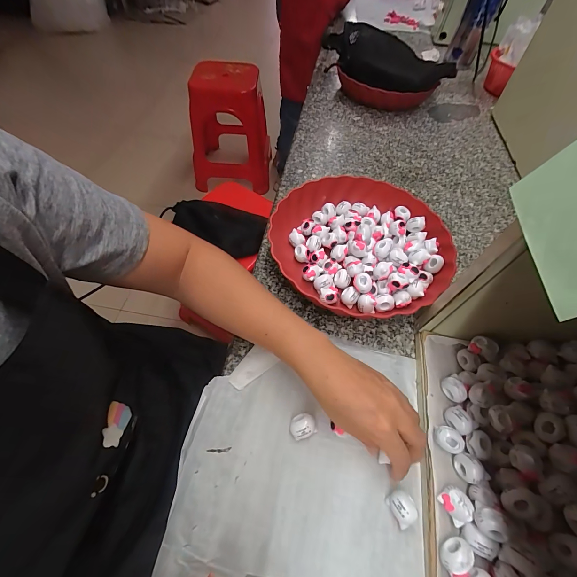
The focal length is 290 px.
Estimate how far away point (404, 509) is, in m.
0.242
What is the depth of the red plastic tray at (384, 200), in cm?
40.5
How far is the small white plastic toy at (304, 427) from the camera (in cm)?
28.4
